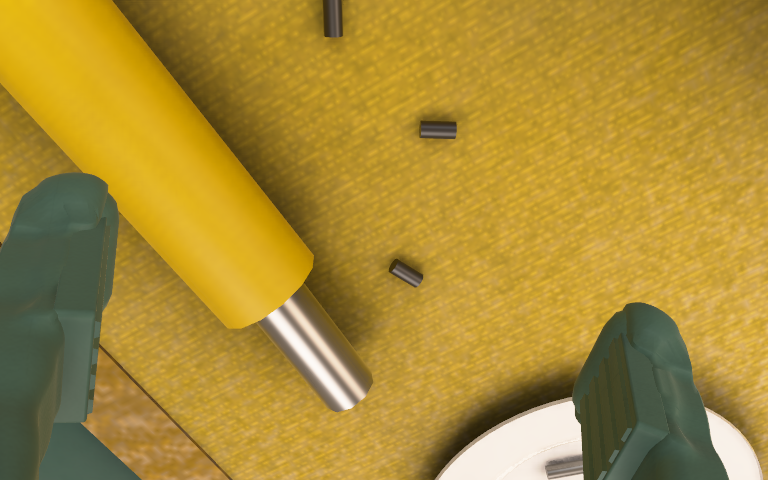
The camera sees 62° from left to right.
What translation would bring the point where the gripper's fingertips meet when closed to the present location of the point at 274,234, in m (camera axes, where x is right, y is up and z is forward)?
(-0.028, 0.014, 0.053)

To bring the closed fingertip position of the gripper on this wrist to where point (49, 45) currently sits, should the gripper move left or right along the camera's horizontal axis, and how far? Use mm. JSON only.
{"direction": "left", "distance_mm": 76}

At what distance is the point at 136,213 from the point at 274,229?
1.51 inches

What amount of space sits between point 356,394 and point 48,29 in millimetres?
141

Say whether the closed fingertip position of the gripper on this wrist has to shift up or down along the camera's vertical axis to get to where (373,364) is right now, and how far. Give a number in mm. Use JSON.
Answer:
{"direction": "down", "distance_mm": 35}

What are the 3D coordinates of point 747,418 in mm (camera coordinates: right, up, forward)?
(153, -75, 266)

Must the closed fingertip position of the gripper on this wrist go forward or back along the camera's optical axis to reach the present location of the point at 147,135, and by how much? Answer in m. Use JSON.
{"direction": "forward", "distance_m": 0.029}

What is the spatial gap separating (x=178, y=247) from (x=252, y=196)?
2.5 cm

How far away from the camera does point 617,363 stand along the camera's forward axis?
12.2 centimetres

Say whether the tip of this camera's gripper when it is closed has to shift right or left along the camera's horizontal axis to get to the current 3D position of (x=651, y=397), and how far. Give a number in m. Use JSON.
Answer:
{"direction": "right", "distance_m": 0.051}

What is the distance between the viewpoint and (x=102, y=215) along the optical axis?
0.11 m

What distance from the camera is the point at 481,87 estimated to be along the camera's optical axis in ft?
0.65

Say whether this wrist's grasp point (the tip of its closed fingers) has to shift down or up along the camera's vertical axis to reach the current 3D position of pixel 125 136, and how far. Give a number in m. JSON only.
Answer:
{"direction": "up", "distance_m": 0.039}

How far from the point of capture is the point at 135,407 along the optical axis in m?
0.24

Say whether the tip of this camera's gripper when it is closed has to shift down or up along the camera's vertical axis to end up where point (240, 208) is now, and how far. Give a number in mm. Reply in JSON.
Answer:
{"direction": "up", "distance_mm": 21}

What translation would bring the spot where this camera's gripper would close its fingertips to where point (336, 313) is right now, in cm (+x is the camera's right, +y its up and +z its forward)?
(-1.3, -1.4, 9.6)

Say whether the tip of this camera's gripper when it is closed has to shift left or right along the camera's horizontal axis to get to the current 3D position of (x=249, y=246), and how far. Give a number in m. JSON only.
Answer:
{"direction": "left", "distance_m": 0.035}

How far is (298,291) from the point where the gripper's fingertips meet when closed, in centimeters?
7.0

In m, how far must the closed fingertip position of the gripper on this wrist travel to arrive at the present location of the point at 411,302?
0.10

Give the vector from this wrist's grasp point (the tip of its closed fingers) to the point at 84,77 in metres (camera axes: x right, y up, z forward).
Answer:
(-0.070, 0.052, 0.020)
